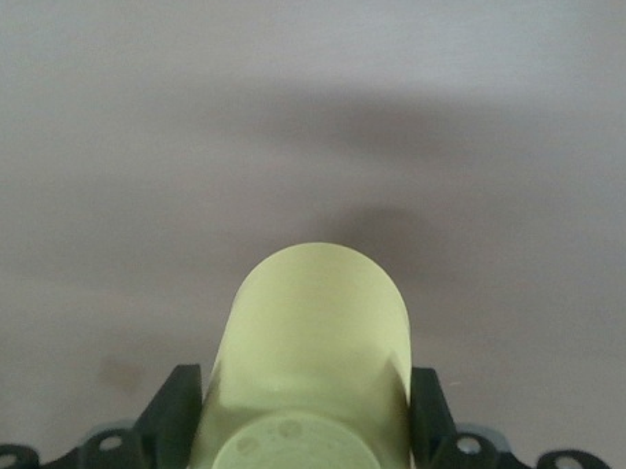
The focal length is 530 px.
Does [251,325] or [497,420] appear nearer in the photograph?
[251,325]

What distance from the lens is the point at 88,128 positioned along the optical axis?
34.6 centimetres

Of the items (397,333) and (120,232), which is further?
(120,232)

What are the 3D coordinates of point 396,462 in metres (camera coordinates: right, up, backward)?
(0.020, -0.054, -0.129)

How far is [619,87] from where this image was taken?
0.283 m

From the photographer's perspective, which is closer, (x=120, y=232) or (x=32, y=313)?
(x=120, y=232)

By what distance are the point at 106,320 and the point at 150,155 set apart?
12.5cm

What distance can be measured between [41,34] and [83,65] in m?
0.032

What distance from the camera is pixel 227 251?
0.355 meters

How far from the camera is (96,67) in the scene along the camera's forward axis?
334 mm

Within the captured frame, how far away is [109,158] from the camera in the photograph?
35.0cm

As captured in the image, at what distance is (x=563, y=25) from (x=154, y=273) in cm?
29.8

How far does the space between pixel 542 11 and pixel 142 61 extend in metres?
0.239

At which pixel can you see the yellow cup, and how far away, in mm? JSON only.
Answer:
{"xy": [310, 390], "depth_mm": 128}

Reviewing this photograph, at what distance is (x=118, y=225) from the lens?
1.191 ft

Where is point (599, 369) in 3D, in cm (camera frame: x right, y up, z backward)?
(18.3, -8.6, -33.3)

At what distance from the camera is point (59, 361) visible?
1.323 ft

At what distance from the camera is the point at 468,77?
29.6 cm
